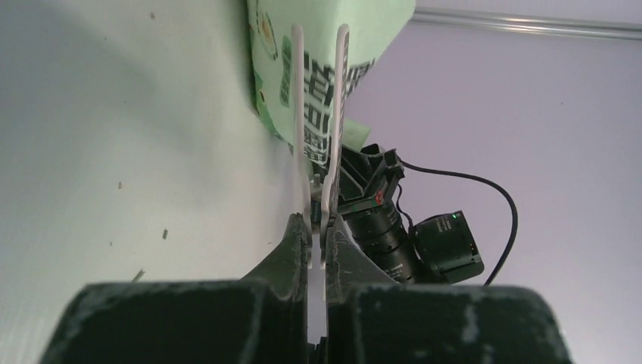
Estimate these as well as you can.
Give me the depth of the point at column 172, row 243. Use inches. 7.4 inches
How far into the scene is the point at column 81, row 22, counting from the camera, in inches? 4.4 inches
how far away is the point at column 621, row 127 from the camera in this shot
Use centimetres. 73.9 centimetres
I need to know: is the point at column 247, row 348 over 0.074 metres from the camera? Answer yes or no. No
